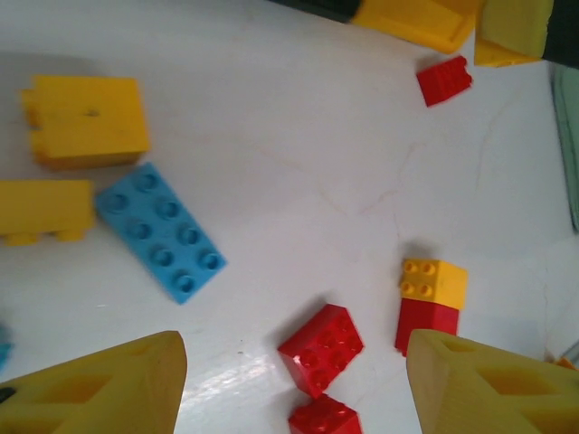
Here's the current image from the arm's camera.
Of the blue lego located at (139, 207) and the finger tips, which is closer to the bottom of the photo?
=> the finger tips
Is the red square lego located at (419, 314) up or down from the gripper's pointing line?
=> down
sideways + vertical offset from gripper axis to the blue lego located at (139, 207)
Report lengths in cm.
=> left 7.0 centimeters; up 0.6 centimeters
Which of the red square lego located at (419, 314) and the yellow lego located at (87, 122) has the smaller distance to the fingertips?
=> the yellow lego
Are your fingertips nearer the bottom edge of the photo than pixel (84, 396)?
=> no
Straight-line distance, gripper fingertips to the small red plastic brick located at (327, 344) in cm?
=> about 12.7 centimeters
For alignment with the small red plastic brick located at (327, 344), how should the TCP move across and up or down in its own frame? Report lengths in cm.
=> right 2.0 centimeters; down 8.8 centimeters
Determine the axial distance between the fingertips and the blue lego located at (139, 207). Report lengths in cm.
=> about 7.6 centimeters
